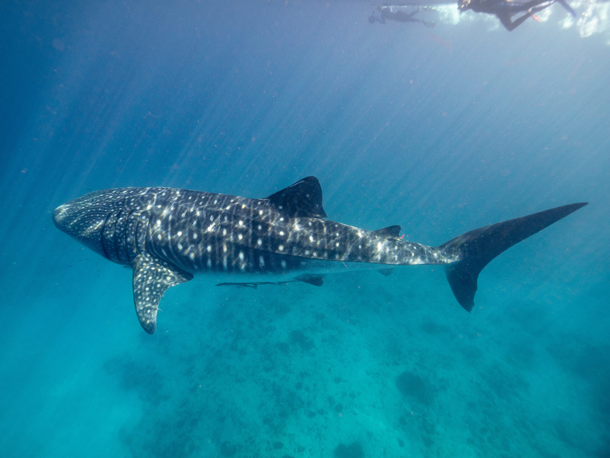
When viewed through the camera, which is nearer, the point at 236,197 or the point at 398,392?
the point at 236,197

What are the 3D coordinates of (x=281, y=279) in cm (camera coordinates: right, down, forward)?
(-50, 109, 482)

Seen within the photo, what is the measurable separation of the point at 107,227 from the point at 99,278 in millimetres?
28553

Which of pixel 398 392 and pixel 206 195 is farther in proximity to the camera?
pixel 398 392

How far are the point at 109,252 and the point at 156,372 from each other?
1067cm

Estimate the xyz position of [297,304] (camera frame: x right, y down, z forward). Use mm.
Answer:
(-474, 4628, 13695)

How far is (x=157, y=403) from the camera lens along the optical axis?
10.3 meters

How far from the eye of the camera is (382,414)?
854 cm

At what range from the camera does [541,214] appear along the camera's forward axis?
12.4 ft

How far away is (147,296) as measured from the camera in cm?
400

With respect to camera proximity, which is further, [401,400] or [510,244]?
[401,400]

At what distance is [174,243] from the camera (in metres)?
4.32

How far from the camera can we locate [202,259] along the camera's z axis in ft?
14.2

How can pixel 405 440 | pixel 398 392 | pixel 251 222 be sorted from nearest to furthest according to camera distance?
pixel 251 222
pixel 405 440
pixel 398 392

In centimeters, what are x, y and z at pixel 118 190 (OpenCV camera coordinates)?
(-464, -95, 557)

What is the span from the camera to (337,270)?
14.9 ft

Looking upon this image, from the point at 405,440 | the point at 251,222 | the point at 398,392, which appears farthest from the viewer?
the point at 398,392

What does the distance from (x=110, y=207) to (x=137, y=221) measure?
98 cm

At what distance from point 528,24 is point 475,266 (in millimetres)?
57387

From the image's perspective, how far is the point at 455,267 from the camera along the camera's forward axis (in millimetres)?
4891

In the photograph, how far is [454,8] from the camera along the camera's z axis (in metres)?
28.5

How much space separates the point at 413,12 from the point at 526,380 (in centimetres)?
3315

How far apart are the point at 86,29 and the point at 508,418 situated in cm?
5670
